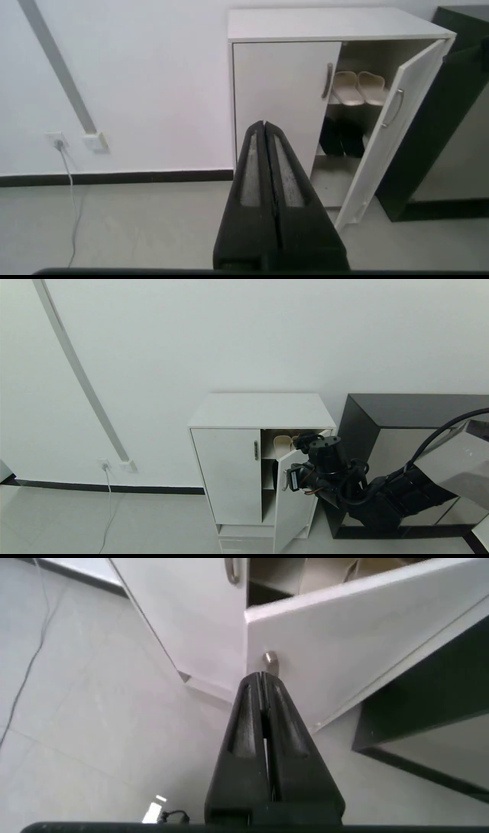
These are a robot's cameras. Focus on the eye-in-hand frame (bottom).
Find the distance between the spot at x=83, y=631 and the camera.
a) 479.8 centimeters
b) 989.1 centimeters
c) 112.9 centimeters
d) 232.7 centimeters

c

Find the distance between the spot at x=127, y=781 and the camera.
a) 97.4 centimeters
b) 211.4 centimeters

a

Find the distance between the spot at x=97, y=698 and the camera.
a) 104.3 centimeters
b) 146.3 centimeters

a

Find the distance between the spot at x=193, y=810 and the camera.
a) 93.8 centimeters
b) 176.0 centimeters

a

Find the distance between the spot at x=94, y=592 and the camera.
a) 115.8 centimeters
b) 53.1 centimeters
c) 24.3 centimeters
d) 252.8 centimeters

a

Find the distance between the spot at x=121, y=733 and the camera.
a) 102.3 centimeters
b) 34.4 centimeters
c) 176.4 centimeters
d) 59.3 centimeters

a

